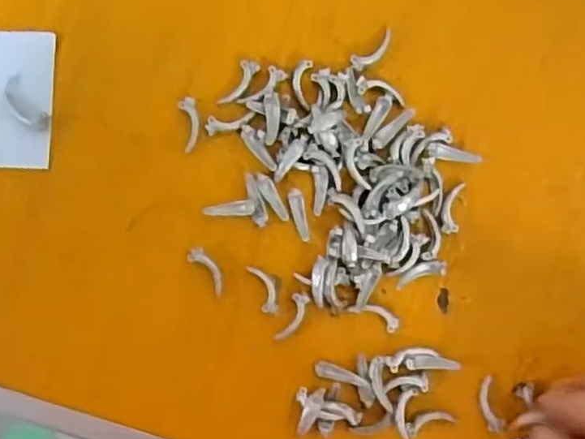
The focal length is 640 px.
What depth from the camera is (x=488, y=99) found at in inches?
9.92

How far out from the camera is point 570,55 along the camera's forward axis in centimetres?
25.1

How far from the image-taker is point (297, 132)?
24.3 centimetres

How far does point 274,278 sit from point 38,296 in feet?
0.30

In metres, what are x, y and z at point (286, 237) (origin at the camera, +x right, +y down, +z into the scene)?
(-0.003, 0.007, 0.249)

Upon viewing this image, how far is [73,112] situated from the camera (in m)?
0.24

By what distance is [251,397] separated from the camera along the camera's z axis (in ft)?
0.81

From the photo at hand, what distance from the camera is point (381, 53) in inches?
9.71

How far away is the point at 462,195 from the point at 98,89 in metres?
0.15

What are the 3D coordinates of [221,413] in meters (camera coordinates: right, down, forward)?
(-0.028, 0.075, 0.248)

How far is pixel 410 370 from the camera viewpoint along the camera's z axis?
245mm

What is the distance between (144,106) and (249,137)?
4.2 centimetres

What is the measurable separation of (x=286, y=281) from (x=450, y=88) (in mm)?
99

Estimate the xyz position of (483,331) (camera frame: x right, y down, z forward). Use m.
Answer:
(0.074, 0.043, 0.251)

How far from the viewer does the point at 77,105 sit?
0.24 m

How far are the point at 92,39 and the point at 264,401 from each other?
0.15m

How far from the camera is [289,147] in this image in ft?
0.80

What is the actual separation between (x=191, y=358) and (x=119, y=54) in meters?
0.12
